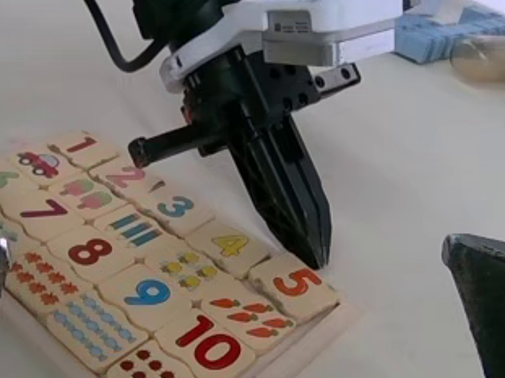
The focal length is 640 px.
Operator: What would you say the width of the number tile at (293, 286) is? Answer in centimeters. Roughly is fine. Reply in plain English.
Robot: The width across the number tile at (293, 286) works out to 4 centimeters.
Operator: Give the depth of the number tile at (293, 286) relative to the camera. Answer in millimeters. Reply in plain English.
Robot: The number tile at (293, 286) appears at a camera distance of 291 millimeters.
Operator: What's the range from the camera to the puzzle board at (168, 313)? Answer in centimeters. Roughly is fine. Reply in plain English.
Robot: Looking through the camera, the puzzle board at (168, 313) is about 27 centimeters away.
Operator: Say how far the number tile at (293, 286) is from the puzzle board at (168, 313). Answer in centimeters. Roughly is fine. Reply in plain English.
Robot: The Euclidean distance from the number tile at (293, 286) to the puzzle board at (168, 313) measures 6 centimeters.
